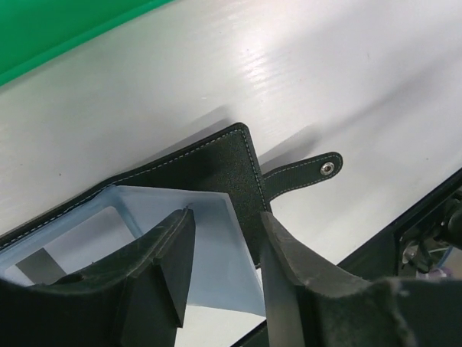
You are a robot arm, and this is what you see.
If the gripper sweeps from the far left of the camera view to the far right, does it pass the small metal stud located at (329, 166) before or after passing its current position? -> after
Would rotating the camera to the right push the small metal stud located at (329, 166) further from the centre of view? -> no
